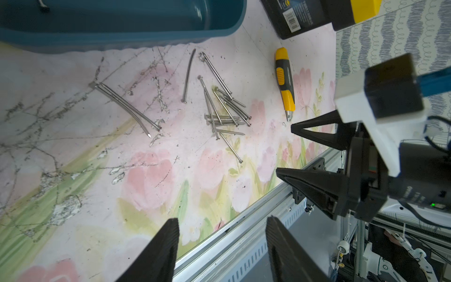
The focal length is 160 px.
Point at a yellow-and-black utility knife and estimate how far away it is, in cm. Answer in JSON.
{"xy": [282, 62], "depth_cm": 32.9}
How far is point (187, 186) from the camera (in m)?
0.235
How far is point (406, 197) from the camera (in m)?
0.151
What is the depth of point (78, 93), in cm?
15.4
